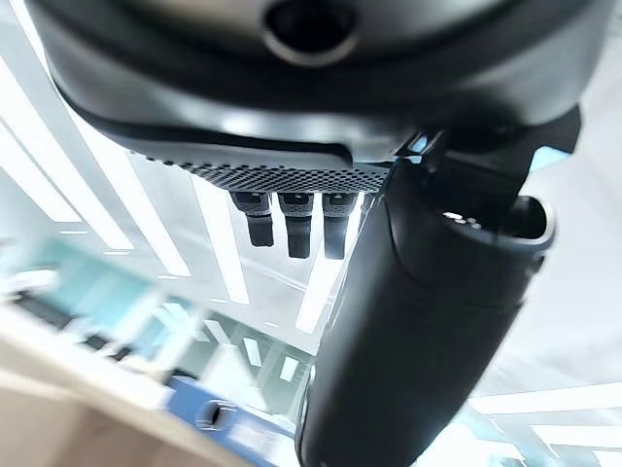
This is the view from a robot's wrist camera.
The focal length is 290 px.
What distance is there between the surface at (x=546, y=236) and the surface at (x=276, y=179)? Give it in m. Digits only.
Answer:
0.067
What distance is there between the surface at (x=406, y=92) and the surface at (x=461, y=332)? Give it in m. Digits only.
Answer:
0.044
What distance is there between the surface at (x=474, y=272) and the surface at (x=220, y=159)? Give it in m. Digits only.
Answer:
0.056
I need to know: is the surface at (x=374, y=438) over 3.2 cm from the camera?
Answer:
yes
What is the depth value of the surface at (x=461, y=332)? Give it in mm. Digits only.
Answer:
56
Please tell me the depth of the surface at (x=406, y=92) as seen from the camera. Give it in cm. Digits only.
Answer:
4.6
